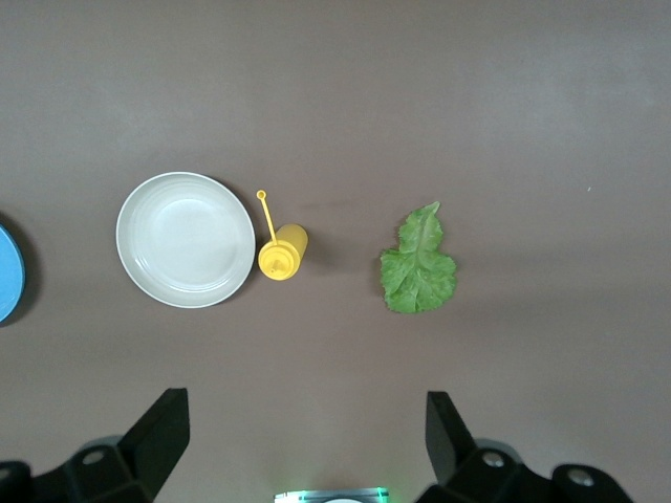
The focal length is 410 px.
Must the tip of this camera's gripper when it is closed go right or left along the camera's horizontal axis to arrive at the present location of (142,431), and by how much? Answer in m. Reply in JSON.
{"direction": "left", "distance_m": 0.047}

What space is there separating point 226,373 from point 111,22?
1.738 ft

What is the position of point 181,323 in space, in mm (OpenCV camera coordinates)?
(-243, 109, 631)

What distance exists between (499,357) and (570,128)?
14.17 inches

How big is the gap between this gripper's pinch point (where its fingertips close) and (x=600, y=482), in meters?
0.101

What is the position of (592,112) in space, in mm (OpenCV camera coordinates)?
(359, -198, 566)

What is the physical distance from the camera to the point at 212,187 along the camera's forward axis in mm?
571

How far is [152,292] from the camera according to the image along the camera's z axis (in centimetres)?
59.7

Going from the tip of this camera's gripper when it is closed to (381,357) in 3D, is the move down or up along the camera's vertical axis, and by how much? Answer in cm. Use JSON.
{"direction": "down", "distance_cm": 10.7}

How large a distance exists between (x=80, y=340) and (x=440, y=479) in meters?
0.677

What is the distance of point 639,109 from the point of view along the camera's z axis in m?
0.565

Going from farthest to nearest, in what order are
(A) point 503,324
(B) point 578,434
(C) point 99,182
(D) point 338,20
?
(B) point 578,434
(A) point 503,324
(C) point 99,182
(D) point 338,20

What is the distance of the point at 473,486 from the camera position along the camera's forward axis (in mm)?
94

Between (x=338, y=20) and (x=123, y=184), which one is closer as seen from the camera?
(x=338, y=20)

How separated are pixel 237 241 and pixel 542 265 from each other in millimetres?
460

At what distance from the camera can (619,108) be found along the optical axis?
0.565 m

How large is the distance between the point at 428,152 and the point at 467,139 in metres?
0.057

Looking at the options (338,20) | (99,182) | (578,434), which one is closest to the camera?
(338,20)

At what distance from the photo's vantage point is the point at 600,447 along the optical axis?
68.1cm

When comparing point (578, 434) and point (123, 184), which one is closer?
point (123, 184)

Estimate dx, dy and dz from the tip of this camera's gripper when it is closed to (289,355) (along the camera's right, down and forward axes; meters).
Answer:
(-0.065, 0.103, 0.479)

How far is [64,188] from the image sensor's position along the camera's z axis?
0.586 meters

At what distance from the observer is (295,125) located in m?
0.568

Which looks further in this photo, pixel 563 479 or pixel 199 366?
pixel 199 366

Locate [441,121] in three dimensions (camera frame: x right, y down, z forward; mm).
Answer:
(146, -186, 568)

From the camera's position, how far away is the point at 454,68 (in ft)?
1.813

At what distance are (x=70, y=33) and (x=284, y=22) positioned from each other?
289 mm
